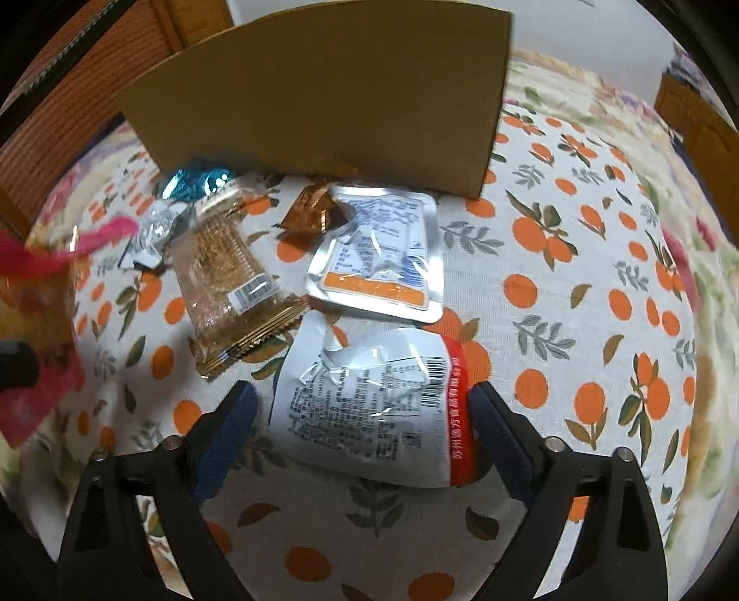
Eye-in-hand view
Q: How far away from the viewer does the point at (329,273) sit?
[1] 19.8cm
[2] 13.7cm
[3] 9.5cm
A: 2
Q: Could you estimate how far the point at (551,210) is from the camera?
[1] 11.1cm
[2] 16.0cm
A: 2
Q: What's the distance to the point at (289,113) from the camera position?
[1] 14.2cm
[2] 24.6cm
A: 1
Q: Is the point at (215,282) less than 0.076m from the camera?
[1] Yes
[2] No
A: 2
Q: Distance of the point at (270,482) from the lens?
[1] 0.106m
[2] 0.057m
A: 1
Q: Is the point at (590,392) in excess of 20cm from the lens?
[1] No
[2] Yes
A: 1
